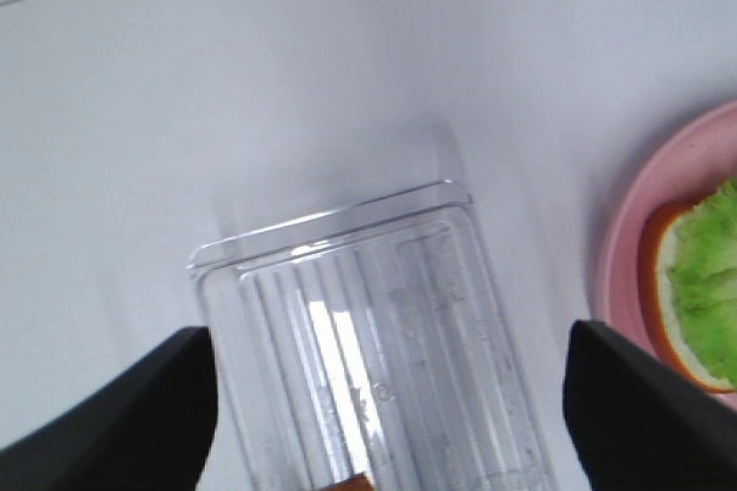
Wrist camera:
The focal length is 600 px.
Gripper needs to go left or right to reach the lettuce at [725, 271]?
right
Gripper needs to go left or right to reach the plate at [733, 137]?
right
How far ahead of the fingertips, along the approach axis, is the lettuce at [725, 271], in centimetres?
~15.9 centimetres
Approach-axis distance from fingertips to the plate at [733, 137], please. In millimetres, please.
~199 millimetres
